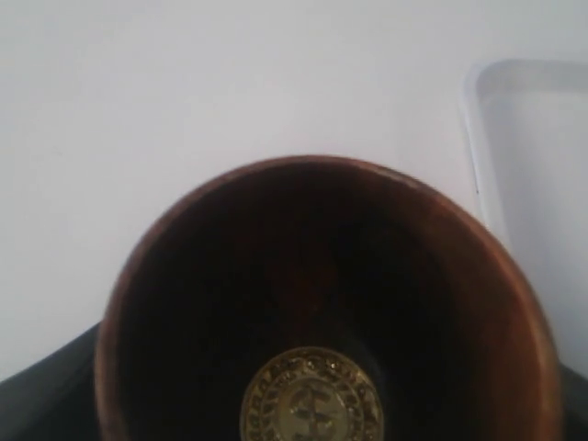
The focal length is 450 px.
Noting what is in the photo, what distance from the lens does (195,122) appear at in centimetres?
21.7

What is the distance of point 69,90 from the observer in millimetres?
233

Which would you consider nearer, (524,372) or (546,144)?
(524,372)

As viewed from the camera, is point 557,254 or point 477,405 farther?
point 557,254

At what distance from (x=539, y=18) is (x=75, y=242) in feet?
0.859

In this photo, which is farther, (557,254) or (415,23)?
(415,23)

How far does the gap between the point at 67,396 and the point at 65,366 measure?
11 mm

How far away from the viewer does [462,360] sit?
0.301 feet

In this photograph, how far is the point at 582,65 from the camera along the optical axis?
0.723 feet

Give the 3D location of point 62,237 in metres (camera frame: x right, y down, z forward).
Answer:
(-0.092, 0.015, 0.182)

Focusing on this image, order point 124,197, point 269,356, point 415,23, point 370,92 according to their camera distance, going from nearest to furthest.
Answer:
point 269,356 < point 124,197 < point 370,92 < point 415,23

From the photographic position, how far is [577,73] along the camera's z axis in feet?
0.715

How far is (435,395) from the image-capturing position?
0.098 metres

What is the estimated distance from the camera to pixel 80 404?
0.072 metres

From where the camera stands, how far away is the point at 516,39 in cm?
24.2

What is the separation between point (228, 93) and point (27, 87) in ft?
0.343

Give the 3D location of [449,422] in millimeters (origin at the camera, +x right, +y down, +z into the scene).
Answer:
(33, 47, 97)

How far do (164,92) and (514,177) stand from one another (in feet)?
0.551

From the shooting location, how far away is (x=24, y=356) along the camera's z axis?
155 mm

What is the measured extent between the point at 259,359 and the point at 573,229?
0.129m

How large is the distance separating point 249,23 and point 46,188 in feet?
0.466

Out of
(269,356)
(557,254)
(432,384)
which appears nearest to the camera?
(432,384)

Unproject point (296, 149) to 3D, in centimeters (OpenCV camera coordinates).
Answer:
(0.2, -2.3, 20.4)
